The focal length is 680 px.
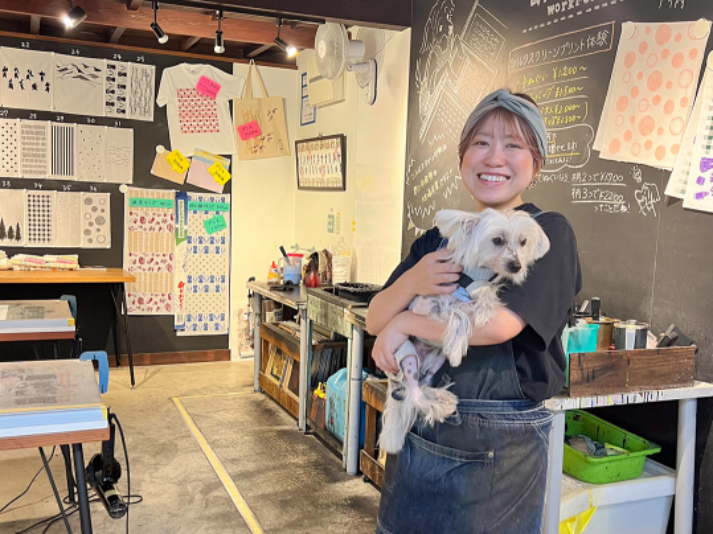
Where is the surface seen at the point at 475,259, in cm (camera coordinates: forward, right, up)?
(127, 22, 1)

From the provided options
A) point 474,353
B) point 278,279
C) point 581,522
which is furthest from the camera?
point 278,279

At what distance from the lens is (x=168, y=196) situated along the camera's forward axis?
6.01 metres

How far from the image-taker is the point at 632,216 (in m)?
2.67

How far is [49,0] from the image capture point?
473 cm

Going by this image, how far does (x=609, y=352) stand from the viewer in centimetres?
223

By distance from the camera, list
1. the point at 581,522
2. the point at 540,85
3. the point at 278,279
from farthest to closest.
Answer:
the point at 278,279
the point at 540,85
the point at 581,522

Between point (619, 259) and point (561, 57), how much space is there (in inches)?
38.0

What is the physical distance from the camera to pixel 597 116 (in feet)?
9.27

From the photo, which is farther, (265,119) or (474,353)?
(265,119)

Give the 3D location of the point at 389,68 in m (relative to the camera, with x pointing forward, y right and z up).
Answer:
(4.68, 0.23, 1.36)

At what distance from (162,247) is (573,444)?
441 cm

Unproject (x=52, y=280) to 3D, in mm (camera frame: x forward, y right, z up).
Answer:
(5122, -2260, -105)

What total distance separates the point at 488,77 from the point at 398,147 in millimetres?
1074

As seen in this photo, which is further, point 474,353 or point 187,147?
point 187,147

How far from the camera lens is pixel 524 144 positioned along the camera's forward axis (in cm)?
138

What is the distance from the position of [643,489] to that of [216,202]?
4647 mm

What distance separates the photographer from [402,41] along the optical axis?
4.51 meters

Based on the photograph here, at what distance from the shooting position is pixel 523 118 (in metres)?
1.37

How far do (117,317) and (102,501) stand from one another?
2569 mm

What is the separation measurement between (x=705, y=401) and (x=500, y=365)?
1448 millimetres

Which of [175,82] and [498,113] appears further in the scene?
[175,82]

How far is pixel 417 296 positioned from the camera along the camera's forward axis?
1418 mm
